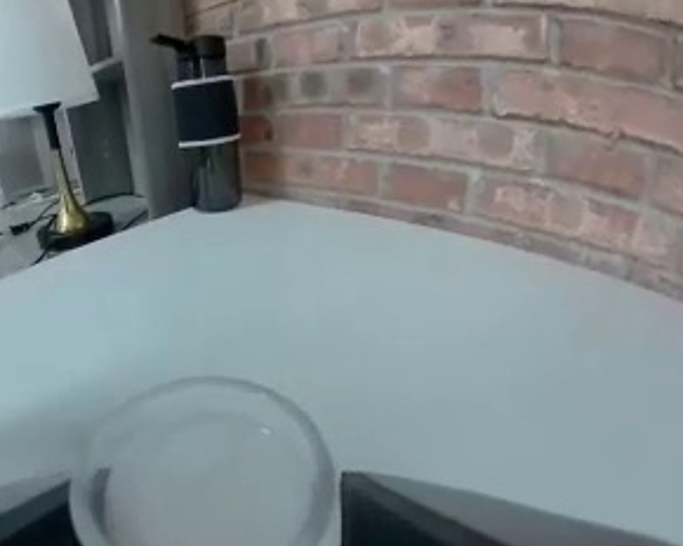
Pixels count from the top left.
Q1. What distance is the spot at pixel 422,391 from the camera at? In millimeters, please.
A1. 223 millimeters

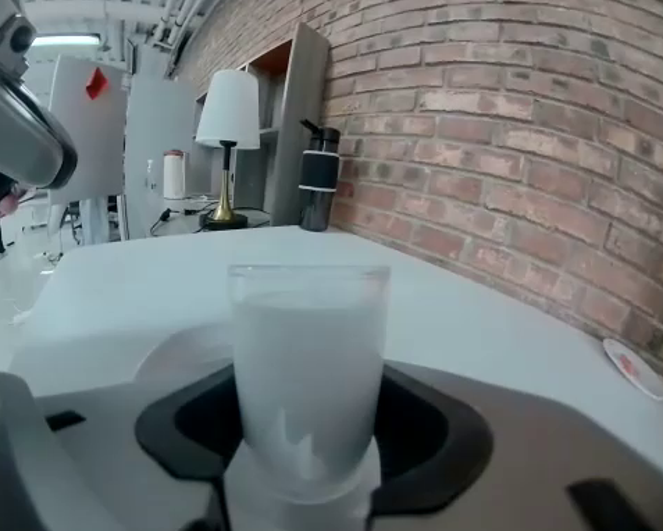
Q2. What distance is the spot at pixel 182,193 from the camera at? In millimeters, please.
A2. 792 millimeters

